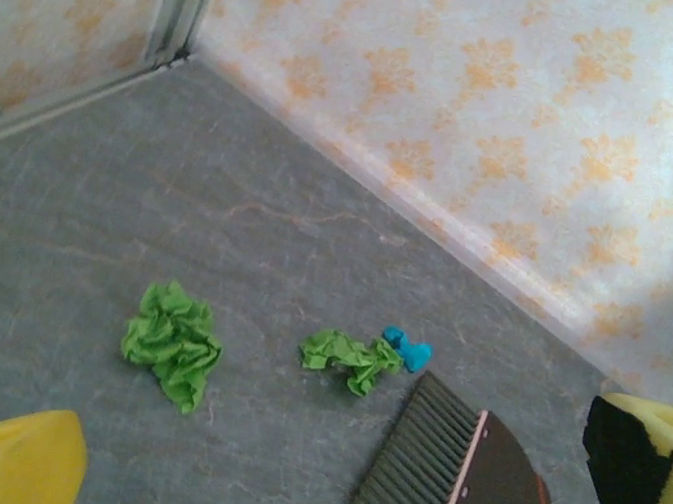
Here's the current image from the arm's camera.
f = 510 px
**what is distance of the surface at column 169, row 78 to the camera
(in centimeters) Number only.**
47.9

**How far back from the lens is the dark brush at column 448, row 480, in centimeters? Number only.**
34.6

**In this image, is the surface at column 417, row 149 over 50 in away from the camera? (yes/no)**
no

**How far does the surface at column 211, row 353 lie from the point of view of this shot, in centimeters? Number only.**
29.6

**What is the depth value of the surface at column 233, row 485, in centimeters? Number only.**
28.1

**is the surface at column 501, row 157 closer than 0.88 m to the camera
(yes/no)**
yes

